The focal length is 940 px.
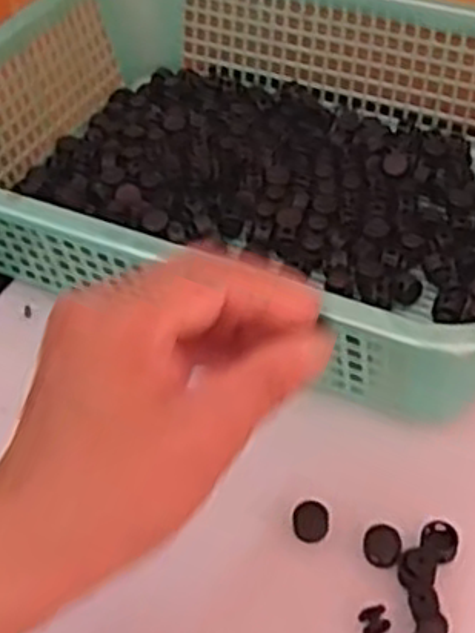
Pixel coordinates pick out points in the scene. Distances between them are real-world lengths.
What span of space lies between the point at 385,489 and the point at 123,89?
381 millimetres

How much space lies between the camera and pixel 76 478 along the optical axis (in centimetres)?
29.9

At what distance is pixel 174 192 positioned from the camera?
1.984 feet

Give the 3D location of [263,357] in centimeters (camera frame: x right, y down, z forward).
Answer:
(0.9, 1.4, 33.3)

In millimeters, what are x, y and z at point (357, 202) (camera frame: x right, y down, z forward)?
(76, -72, 586)

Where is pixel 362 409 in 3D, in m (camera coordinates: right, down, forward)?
(0.064, 0.046, 0.488)

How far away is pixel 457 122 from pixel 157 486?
41.7cm

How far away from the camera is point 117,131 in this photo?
2.159 feet

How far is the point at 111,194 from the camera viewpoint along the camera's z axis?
0.61 metres

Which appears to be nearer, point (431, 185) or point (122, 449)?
point (122, 449)

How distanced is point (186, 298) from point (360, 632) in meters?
0.19

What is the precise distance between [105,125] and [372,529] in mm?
355

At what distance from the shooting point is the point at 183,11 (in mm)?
696

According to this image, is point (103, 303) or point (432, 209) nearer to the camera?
point (103, 303)

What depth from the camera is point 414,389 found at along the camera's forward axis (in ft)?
1.60

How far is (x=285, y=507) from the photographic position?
18.11 inches

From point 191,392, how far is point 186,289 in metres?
0.03

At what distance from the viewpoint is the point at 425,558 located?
1.430 ft

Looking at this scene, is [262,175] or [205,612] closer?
[205,612]

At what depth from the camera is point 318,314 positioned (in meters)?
0.35

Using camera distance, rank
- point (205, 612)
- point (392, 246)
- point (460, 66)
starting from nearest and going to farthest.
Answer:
point (205, 612)
point (392, 246)
point (460, 66)

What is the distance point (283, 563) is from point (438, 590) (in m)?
0.07

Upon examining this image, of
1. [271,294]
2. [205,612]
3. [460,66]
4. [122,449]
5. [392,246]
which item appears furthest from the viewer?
[460,66]
